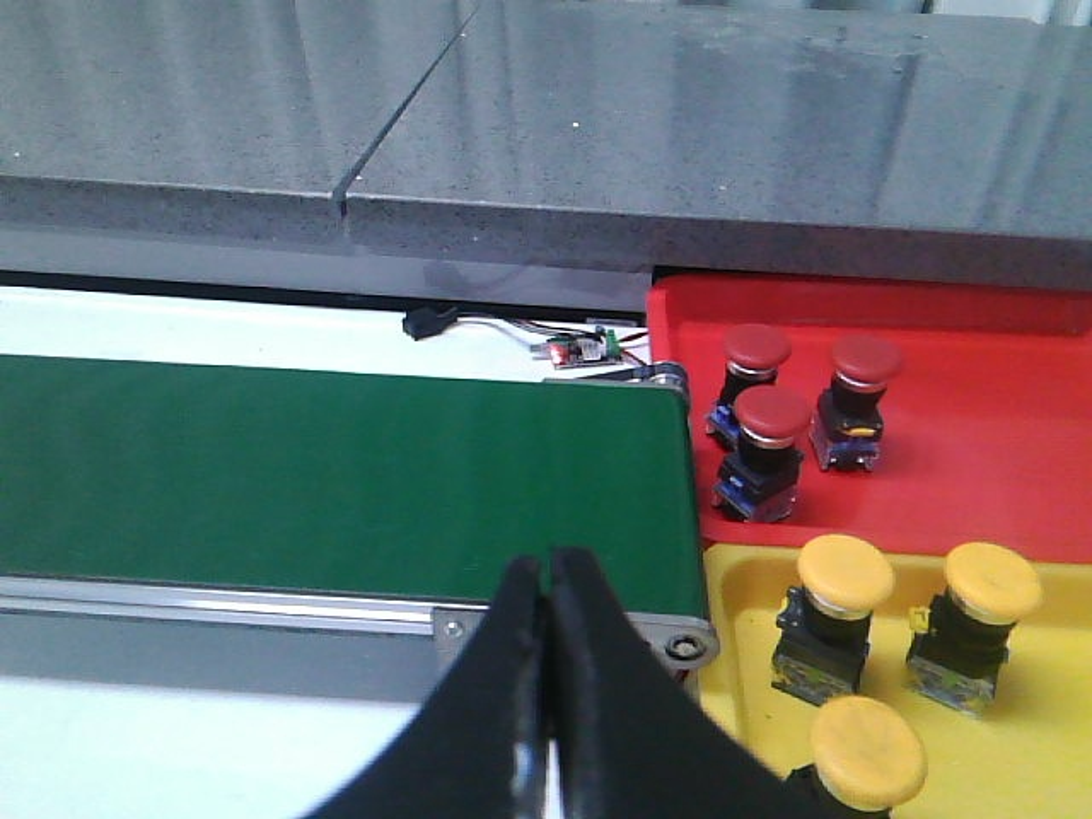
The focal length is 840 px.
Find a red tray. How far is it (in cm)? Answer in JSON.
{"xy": [987, 408], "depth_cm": 53.5}
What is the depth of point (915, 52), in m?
0.882
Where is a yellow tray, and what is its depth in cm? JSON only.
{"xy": [1014, 763], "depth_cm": 35.4}
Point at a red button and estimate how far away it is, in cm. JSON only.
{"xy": [753, 345], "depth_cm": 46.4}
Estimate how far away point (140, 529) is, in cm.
36.3
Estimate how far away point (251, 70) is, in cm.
79.3
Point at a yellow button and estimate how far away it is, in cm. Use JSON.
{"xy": [871, 755], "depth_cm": 28.0}
